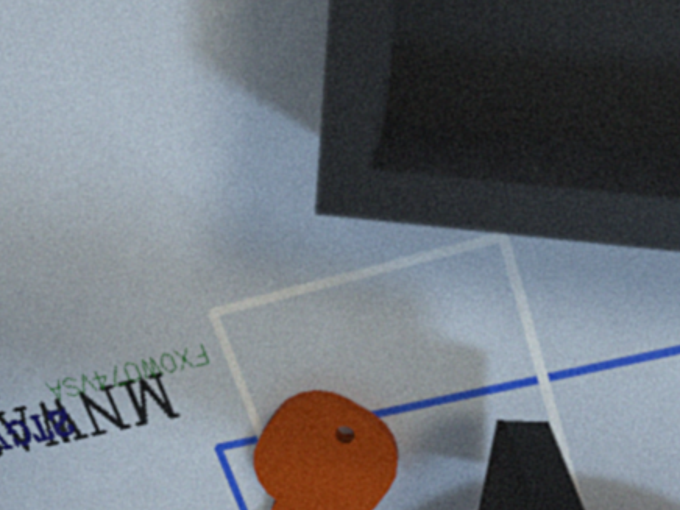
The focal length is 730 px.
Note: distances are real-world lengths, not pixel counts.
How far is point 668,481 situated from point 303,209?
0.089 m

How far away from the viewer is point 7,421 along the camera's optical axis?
162mm

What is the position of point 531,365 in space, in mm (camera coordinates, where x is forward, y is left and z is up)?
(144, -36, -21)

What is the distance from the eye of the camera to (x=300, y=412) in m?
0.149

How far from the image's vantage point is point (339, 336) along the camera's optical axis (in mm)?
146

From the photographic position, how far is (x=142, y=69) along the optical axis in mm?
132

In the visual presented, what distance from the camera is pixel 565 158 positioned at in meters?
0.109

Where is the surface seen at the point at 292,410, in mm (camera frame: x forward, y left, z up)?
(149, 10, -31)

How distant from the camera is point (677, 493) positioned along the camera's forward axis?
14.9 centimetres

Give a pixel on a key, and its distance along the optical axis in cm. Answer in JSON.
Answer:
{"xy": [317, 471], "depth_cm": 15.3}

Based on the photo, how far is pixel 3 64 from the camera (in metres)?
0.135

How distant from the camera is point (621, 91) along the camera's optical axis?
122 millimetres
